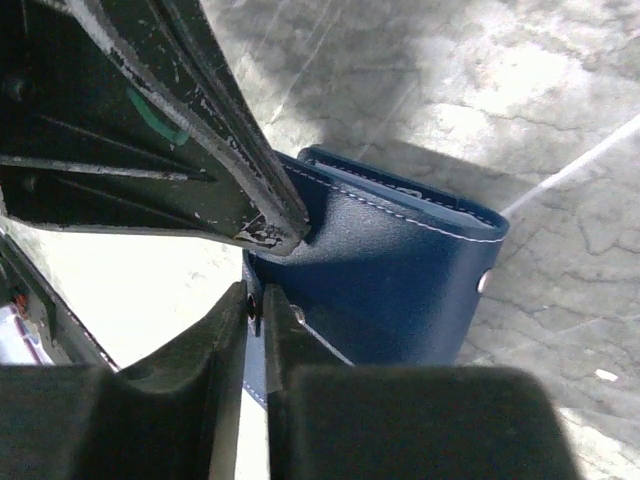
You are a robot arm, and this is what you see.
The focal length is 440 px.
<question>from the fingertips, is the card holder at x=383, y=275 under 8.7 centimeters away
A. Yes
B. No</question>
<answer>A. Yes</answer>
